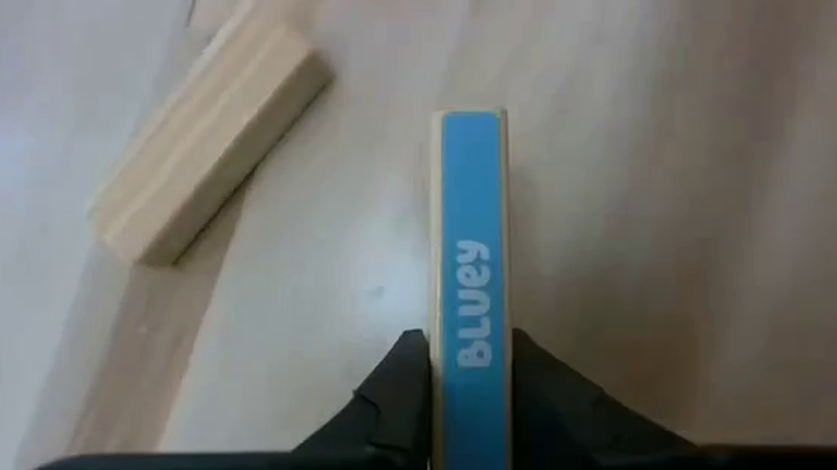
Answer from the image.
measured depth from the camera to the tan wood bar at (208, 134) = 126mm
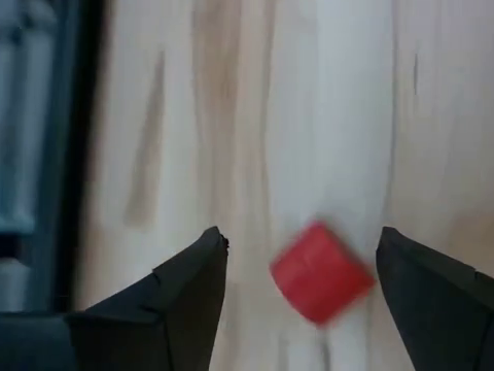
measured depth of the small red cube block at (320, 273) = 118mm
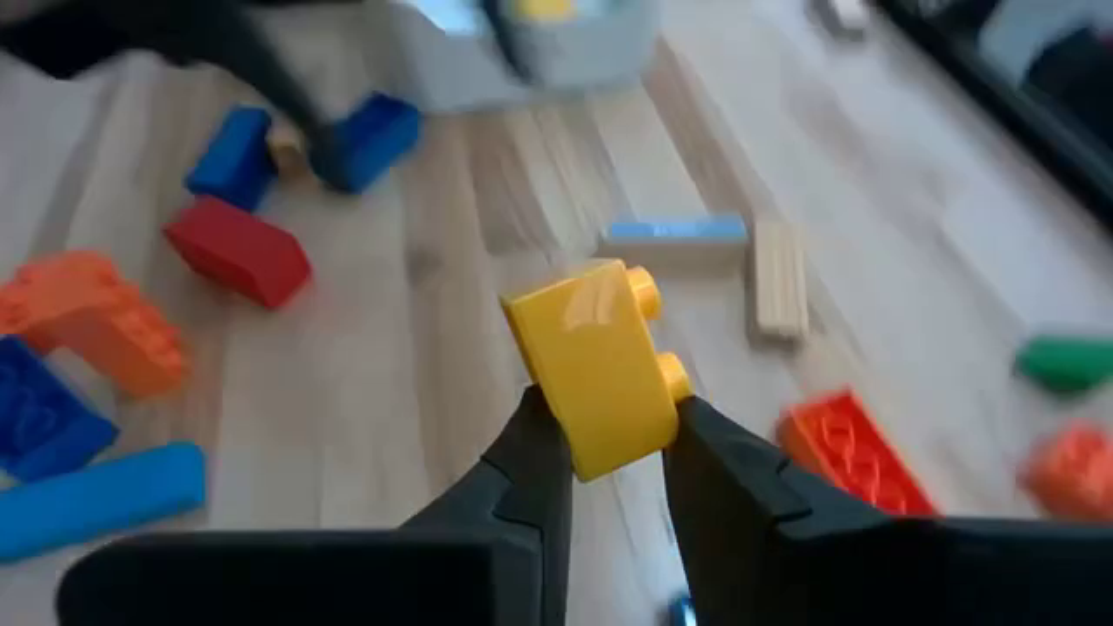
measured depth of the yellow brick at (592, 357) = 88mm
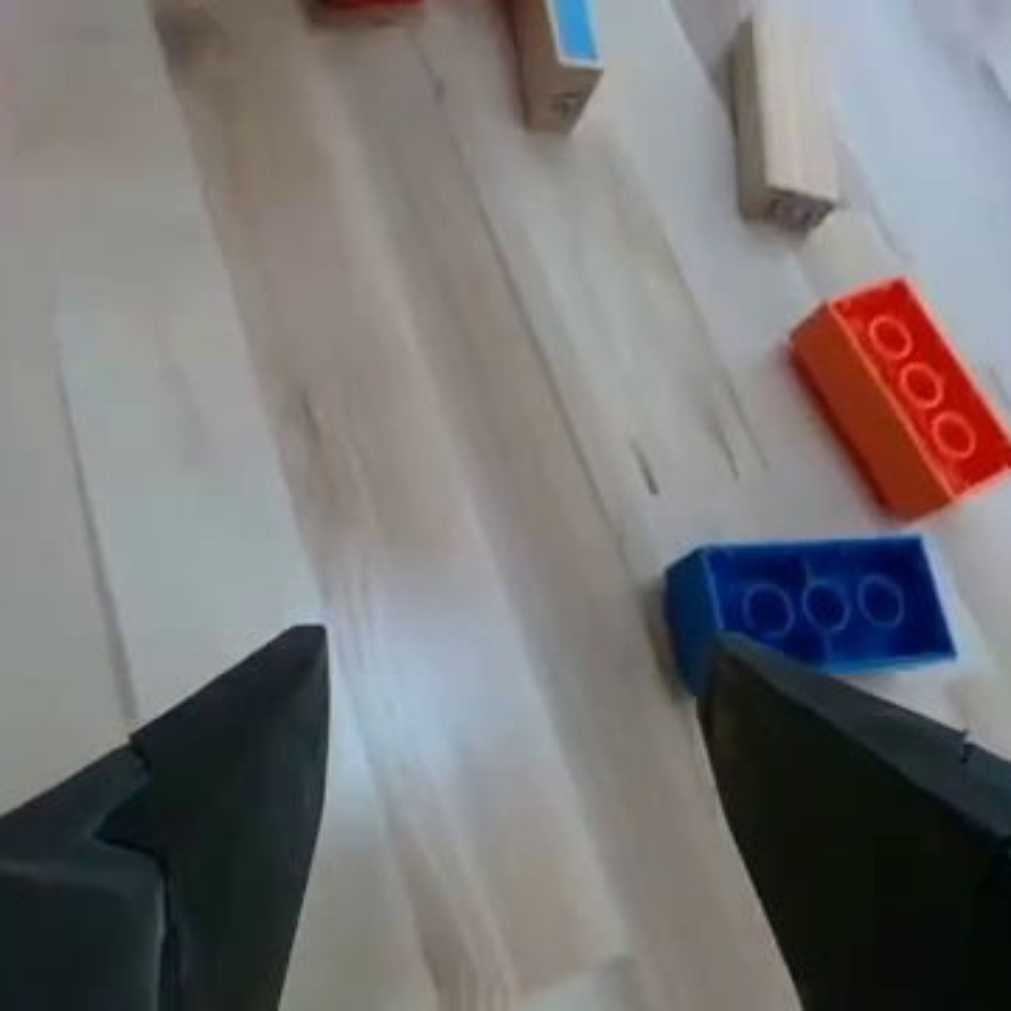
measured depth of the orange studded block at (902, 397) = 247mm
